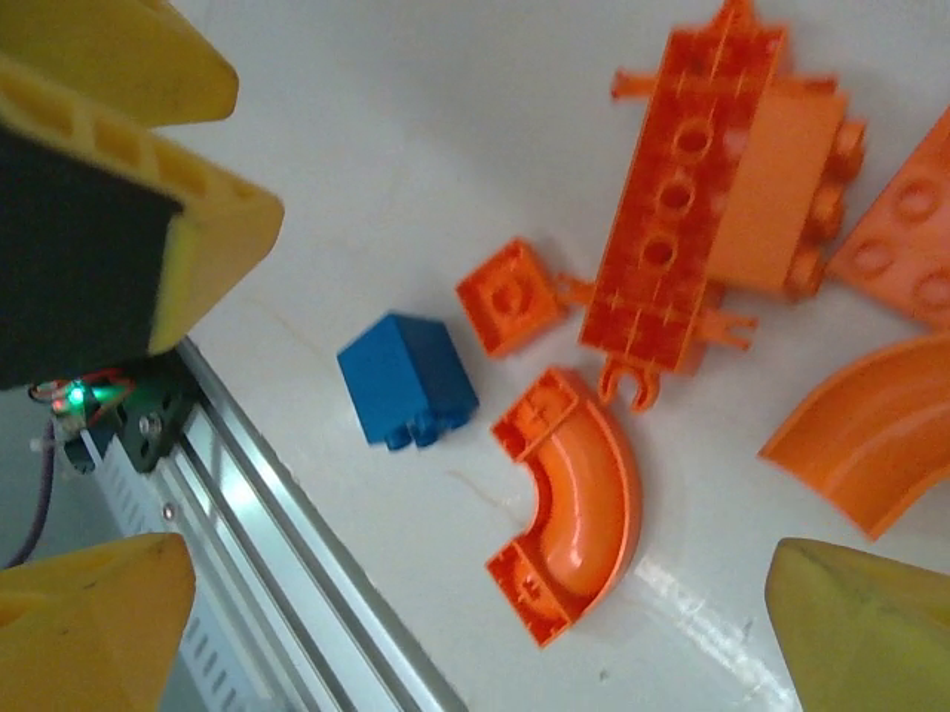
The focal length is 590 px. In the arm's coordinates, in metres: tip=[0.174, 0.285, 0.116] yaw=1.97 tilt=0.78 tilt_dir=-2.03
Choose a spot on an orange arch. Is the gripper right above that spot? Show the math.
Orange arch: pixel (572, 512)
Spot straight below the gripper: (662, 492)
Error right in the image ~ -0.026 m
Error up in the image ~ -0.007 m
Image right, in the arm's axes = (cos(yaw), sin(yaw)) = (cos(1.97), sin(1.97)) = (-0.389, 0.921)
Image up, in the arm's axes = (-sin(yaw), cos(yaw)) = (-0.921, -0.389)
Move = error right * image right + error up * image up = -0.026 * (-0.389, 0.921) + (-0.007) * (-0.921, -0.389) = (0.017, -0.021) m
New position = tip + move = (0.174, 0.285) + (0.017, -0.021) = (0.191, 0.264) m
Length of the move = sqrt(0.017**2 + (-0.021)**2) = 0.027 m
Lined up (within 0.02 m)? 0.027 >= 0.02, so no
